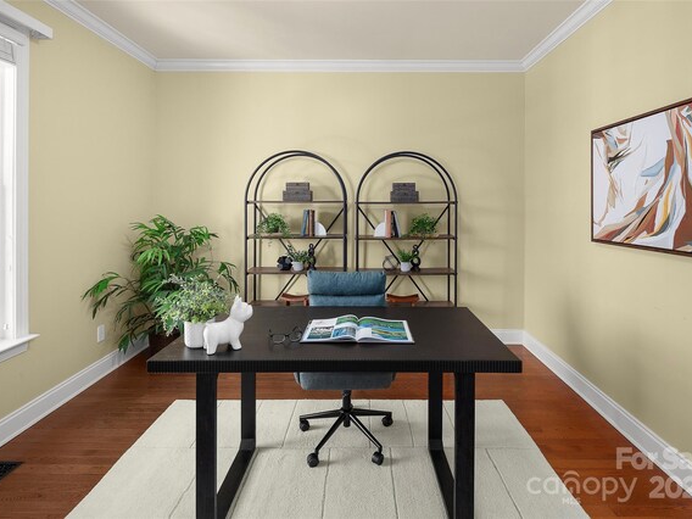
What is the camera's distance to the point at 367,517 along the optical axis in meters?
2.01

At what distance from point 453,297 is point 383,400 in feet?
5.33

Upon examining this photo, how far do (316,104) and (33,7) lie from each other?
2221 millimetres

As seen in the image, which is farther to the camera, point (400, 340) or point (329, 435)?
point (329, 435)

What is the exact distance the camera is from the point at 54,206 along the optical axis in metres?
3.15

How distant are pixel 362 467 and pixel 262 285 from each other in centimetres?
251

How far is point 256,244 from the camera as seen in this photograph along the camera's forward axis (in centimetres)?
459

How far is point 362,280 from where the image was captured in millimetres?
2794

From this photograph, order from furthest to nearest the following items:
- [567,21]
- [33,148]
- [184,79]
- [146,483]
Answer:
[184,79], [567,21], [33,148], [146,483]

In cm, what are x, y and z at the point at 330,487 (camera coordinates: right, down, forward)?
(-7, 102, 222)

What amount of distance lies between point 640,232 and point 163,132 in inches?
154

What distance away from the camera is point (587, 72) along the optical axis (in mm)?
3256

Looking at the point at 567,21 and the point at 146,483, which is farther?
the point at 567,21

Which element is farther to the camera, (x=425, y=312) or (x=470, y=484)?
(x=425, y=312)

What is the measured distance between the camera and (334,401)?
3.29m

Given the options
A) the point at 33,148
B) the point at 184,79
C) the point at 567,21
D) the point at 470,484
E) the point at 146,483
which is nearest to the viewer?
the point at 470,484

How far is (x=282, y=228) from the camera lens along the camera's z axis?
169 inches

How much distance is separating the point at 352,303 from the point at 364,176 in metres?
1.89

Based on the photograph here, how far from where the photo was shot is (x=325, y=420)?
296cm

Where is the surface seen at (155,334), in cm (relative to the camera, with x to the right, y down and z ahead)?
(-154, 61, 404)

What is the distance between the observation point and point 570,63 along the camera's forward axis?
11.5 feet

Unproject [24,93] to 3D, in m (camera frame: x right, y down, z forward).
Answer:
(-1.82, -0.94, 2.84)

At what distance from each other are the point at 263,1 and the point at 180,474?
2.83 meters
